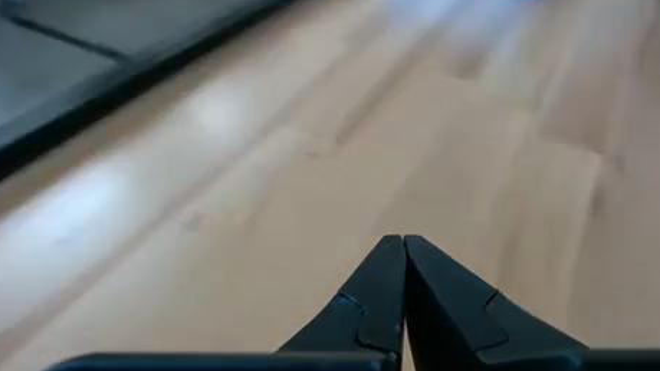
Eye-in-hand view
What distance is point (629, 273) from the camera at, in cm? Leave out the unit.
19.9
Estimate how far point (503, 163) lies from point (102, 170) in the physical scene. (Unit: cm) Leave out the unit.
22.3
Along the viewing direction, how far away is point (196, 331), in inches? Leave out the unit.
7.4
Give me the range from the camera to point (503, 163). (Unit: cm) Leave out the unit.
25.8
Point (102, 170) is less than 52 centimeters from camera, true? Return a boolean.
True
